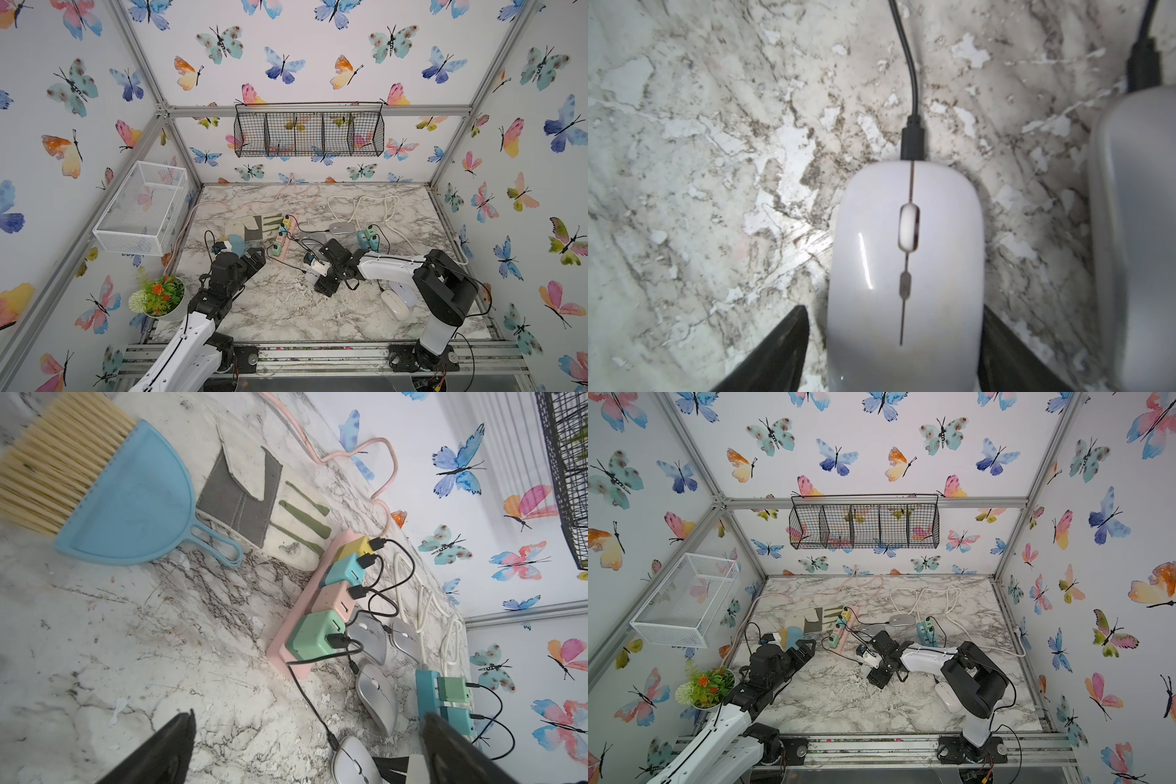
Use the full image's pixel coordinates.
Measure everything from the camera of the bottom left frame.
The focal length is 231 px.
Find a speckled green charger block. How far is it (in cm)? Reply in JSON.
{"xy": [314, 636], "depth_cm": 19.9}
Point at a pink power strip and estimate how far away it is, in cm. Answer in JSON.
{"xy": [292, 615], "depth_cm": 25.7}
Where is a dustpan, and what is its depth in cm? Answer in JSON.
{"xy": [127, 502], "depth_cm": 17.4}
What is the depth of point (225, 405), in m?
0.274
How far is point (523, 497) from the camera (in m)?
0.497
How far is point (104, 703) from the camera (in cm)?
15.1
